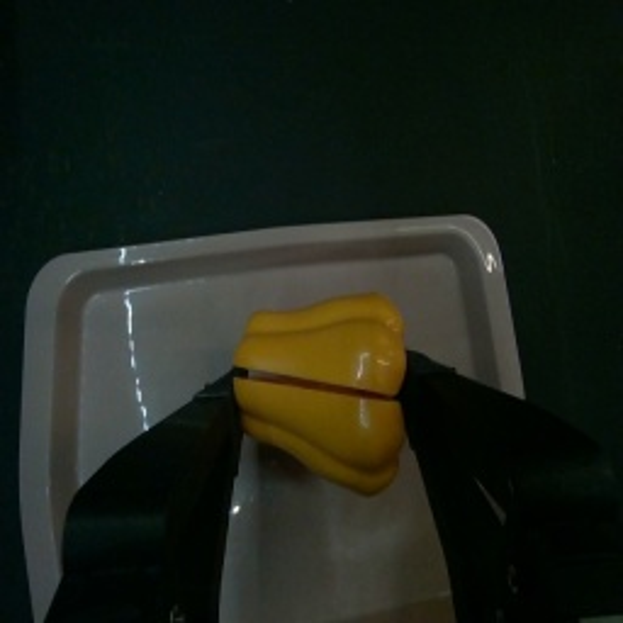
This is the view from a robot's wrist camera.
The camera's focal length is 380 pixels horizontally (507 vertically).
The depth at the spot at pixel (69, 570) is 7 centimeters.
The spot at pixel (536, 332) appears at a camera distance of 20 centimeters.
In the real scene, the spot at pixel (565, 178) and the spot at pixel (487, 164) are separated by 5 centimeters, point to point.
In camera coordinates, the spot at pixel (541, 361) has a depth of 20 centimeters.
The spot at pixel (585, 169) sits 21 centimeters from the camera.
From the viewpoint of this photo, the spot at pixel (565, 178) is 21 centimeters away.
From the lens, the spot at pixel (487, 164) is about 20 centimeters away.
The image puts the spot at pixel (543, 152) at a depth of 21 centimeters.
